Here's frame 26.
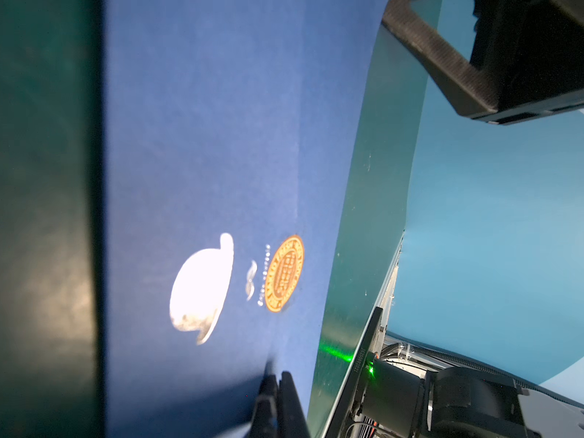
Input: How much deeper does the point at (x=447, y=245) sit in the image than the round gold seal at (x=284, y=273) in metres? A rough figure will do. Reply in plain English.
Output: The difference in camera distance, the point at (x=447, y=245) minus the round gold seal at (x=284, y=273), is 0.40 metres.
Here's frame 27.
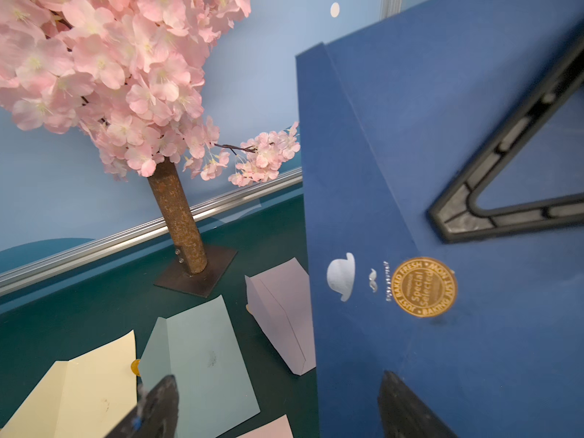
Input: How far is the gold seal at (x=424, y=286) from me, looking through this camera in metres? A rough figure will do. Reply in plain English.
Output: The z-distance from the camera to the gold seal at (x=424, y=286) is 0.10 metres.
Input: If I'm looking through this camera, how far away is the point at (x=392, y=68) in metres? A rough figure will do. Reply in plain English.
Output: The camera sees the point at (x=392, y=68) at a depth of 0.11 metres.
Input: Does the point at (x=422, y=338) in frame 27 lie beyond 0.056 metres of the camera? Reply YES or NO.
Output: YES
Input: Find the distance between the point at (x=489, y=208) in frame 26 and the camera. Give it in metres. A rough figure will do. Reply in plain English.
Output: The range from the camera to the point at (x=489, y=208) in frame 26 is 0.42 metres.
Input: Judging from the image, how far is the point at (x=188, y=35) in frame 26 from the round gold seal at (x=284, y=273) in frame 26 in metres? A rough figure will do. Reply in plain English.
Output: Measured in 3D, the distance from the point at (x=188, y=35) in frame 26 to the round gold seal at (x=284, y=273) in frame 26 is 0.06 metres.
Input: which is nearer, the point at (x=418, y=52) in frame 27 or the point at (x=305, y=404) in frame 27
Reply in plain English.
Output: In the comparison between the point at (x=418, y=52) in frame 27 and the point at (x=305, y=404) in frame 27, the closer to the camera is the point at (x=418, y=52) in frame 27.
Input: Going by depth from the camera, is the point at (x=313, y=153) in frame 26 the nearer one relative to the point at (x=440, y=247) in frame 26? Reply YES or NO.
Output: YES
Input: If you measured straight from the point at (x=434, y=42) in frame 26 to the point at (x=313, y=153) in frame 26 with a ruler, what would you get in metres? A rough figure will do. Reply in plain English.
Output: The estimated distance from the point at (x=313, y=153) in frame 26 to the point at (x=434, y=42) in frame 26 is 0.09 metres.
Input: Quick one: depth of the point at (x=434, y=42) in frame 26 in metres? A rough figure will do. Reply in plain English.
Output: The depth of the point at (x=434, y=42) in frame 26 is 0.12 metres.
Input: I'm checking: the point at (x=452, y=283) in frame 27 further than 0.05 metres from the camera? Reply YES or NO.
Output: YES
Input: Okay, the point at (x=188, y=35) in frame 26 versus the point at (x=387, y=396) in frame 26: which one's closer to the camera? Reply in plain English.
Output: Looking at the point at (x=188, y=35) in frame 26 and the point at (x=387, y=396) in frame 26, the camera sits closer to the point at (x=188, y=35) in frame 26.
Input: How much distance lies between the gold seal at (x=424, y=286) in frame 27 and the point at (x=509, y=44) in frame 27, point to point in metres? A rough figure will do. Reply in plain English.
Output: Measured in 3D, the distance from the gold seal at (x=424, y=286) in frame 27 to the point at (x=509, y=44) in frame 27 is 0.09 metres.
